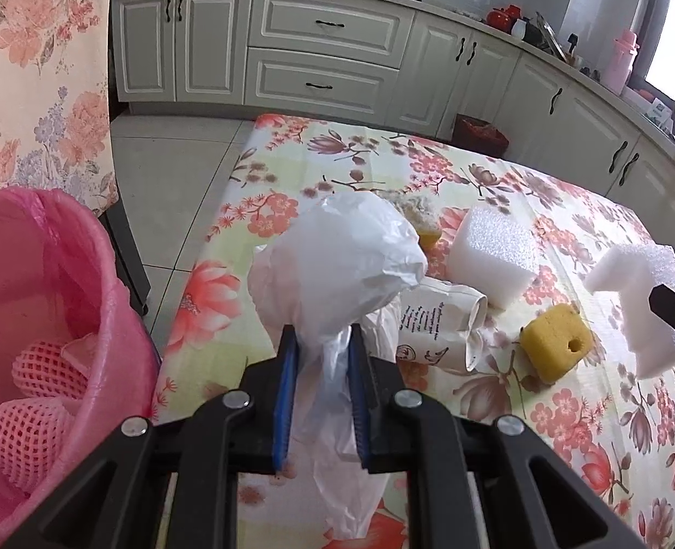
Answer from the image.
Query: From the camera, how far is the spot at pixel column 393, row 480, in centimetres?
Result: 17.2cm
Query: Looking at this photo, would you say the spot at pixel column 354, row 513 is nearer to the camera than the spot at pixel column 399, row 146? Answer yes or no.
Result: Yes
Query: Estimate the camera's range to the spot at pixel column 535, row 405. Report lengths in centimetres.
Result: 21.5cm
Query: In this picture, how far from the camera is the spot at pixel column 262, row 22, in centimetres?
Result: 116.6cm
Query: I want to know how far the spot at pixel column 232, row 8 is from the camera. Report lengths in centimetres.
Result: 109.7cm
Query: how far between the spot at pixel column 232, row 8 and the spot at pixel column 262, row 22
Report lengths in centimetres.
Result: 15.7cm
